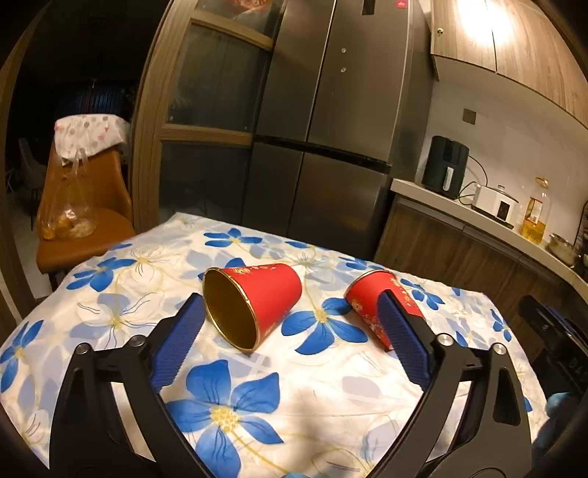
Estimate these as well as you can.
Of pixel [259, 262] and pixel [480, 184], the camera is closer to pixel [259, 262].
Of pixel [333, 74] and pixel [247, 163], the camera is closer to pixel [333, 74].
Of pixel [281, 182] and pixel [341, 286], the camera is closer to pixel [341, 286].
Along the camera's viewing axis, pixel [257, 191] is 45 in out.
